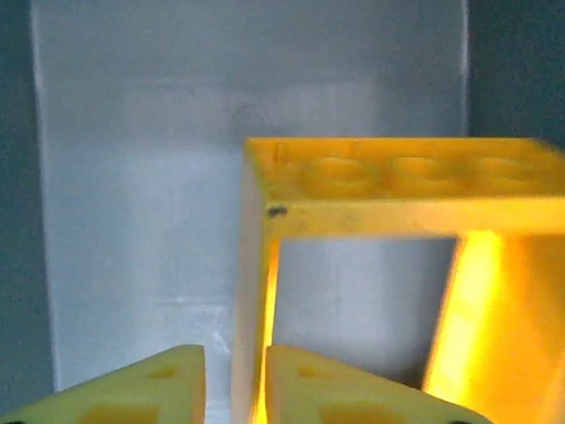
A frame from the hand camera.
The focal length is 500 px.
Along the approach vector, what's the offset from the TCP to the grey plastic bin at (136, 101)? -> 7.8 cm.
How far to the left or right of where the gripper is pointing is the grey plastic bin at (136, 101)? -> 2.9 cm to the left.
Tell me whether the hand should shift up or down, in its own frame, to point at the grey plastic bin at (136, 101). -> Up.
